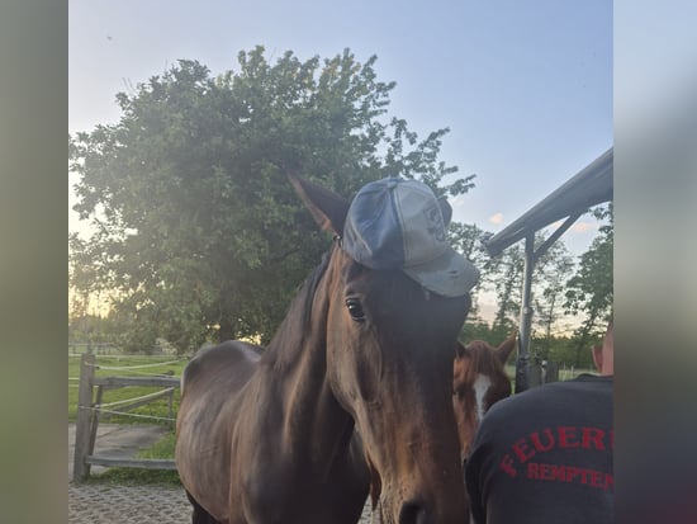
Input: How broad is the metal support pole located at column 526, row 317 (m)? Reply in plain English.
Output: I'd estimate 0.10 metres.
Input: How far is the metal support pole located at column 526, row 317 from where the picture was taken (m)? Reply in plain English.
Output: It's 4.21 metres away.
